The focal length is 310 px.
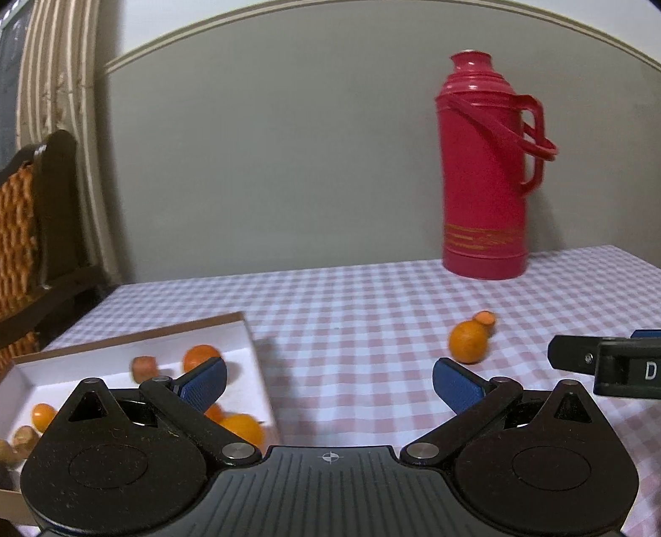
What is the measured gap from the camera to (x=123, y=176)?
58.5 centimetres

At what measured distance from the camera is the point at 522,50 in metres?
0.44

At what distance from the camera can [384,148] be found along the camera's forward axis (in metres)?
0.54

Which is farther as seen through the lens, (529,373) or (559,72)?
(559,72)

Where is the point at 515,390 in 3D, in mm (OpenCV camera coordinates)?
(59, 38, 82)

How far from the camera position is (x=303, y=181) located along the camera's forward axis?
1.854 feet

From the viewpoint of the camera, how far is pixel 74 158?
1.672ft

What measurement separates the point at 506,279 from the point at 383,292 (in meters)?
0.20

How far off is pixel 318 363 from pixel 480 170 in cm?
34.4

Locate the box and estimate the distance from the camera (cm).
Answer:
(246,330), 29.5 cm

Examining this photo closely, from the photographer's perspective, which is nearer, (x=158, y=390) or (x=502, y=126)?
(x=158, y=390)

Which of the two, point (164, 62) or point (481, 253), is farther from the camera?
point (164, 62)

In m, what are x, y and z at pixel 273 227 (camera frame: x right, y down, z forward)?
(-0.110, -0.079, 0.596)

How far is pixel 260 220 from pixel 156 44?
495 mm

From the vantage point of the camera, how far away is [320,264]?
2.000ft

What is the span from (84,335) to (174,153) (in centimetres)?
39.5

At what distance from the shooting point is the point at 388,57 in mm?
482

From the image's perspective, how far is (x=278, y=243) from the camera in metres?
0.60
